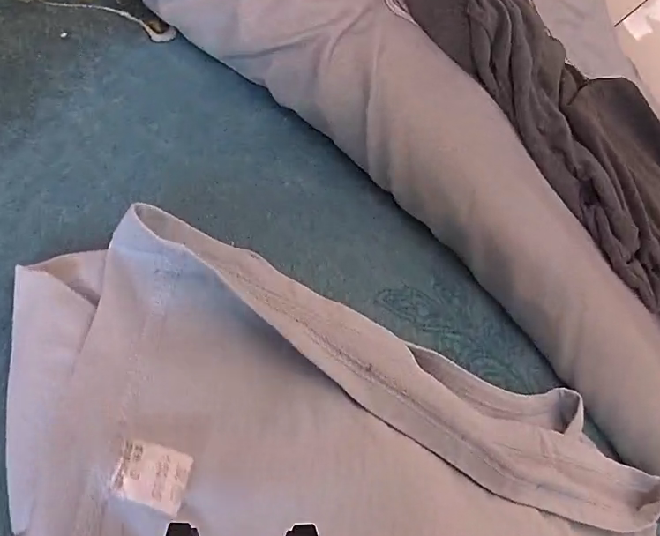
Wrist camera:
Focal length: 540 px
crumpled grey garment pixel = x=580, y=129
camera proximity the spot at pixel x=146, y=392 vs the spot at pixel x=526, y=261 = the spot at pixel x=146, y=392
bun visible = 0
